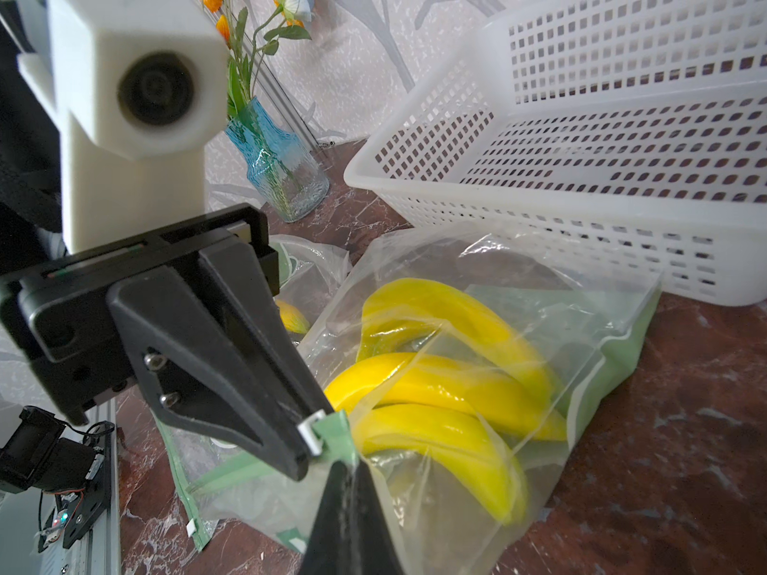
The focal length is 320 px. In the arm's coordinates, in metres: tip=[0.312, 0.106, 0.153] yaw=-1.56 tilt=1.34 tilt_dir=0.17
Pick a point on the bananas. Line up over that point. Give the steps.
Bananas: pixel (435, 388)
Spot straight below the gripper: (495, 566)
Error right in the picture ~ 0.008 m (as if seen from straight overhead; perspective puts the point's pixel left of the landing spot)
Error up in the picture ~ 0.065 m
Picture right, in the arm's axes = (cos(yaw), sin(yaw)) = (cos(-1.56), sin(-1.56)) = (0.011, -1.000)
Picture up, in the arm's axes = (-sin(yaw), cos(yaw)) = (1.000, 0.011)
Move = error right * picture right + error up * picture up = 0.008 * (0.011, -1.000) + 0.065 * (1.000, 0.011) = (0.065, -0.007) m
New position = tip + move = (0.312, 0.106) + (0.065, -0.007) = (0.377, 0.099) m
Distance to move = sqrt(0.065**2 + (-0.007)**2) = 0.065 m
Lined up before moving (within 0.02 m)? 0.065 >= 0.02, so no
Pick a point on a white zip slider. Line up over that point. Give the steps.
White zip slider: pixel (311, 432)
Spot straight below the gripper: (495, 566)
Error right in the picture ~ -0.007 m
Error up in the picture ~ 0.009 m
Picture right, in the arm's axes = (cos(yaw), sin(yaw)) = (cos(-1.56), sin(-1.56)) = (0.011, -1.000)
Picture up, in the arm's axes = (-sin(yaw), cos(yaw)) = (1.000, 0.011)
Move = error right * picture right + error up * picture up = -0.007 * (0.011, -1.000) + 0.009 * (1.000, 0.011) = (0.009, 0.007) m
New position = tip + move = (0.312, 0.106) + (0.009, 0.007) = (0.321, 0.113) m
Distance to move = sqrt(0.009**2 + 0.007**2) = 0.011 m
Lined up before moving (within 0.02 m)? 0.011 < 0.02, so yes
